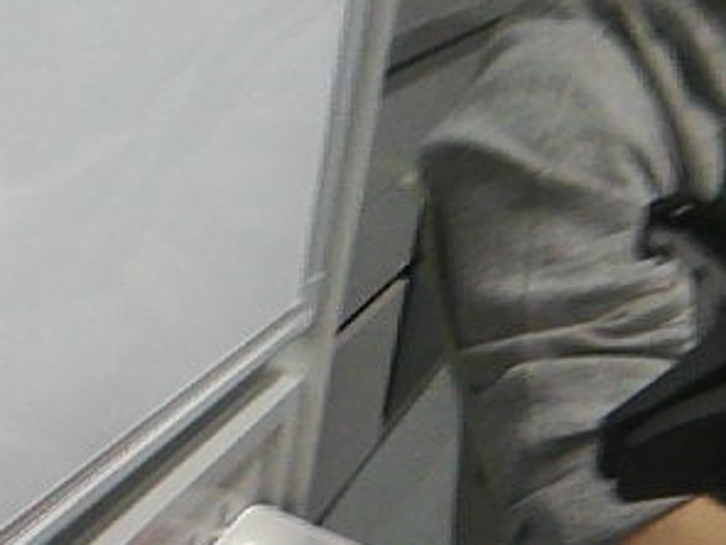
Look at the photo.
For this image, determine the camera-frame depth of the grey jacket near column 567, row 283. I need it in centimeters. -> 68.9cm
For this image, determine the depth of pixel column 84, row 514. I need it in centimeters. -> 49.0cm
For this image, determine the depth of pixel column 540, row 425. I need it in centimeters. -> 68.6cm
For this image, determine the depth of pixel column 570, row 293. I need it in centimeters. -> 68.7cm
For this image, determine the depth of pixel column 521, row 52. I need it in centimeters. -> 74.4cm
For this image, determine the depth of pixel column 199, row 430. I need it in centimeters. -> 61.0cm
